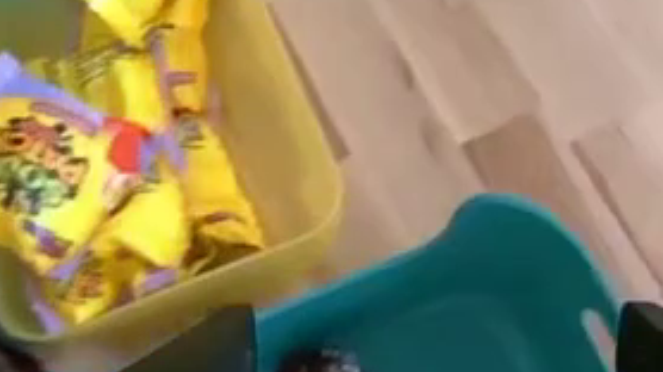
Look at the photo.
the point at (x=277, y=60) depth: 30.8 cm.
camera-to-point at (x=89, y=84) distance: 34.1 cm.
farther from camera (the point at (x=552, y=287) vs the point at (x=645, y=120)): The point at (x=645, y=120).
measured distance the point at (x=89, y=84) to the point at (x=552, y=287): 21.2 cm.
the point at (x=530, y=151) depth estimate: 34.3 cm.
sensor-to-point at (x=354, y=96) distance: 35.9 cm.
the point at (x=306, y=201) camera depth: 33.0 cm.
